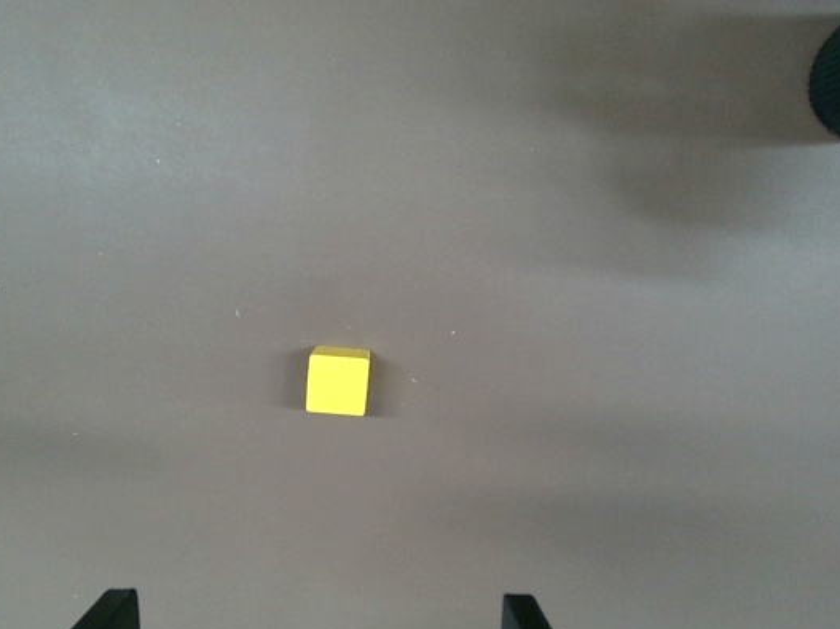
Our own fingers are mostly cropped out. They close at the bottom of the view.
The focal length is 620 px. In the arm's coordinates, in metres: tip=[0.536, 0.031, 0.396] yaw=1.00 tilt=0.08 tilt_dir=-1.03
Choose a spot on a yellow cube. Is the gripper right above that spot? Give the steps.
Yellow cube: at (337, 370)
Where the gripper would land: (364, 377)
Gap right in the picture ~ -0.023 m
Gap up in the picture ~ 0.007 m
Picture right, in the arm's axes = (cos(yaw), sin(yaw)) = (cos(1.00), sin(1.00)) = (0.540, 0.841)
Picture up, in the arm's axes = (-sin(yaw), cos(yaw)) = (-0.841, 0.540)
Move = gap right * picture right + gap up * picture up = -0.023 * (0.540, 0.841) + 0.007 * (-0.841, 0.540) = (-0.018, -0.016) m
Goal = tip + move = (0.536, 0.031) + (-0.018, -0.016) = (0.518, 0.015) m
Length of the move = sqrt((-0.018)**2 + (-0.016)**2) = 0.024 m
Lined up (within 0.02 m)? 0.024 >= 0.02, so no
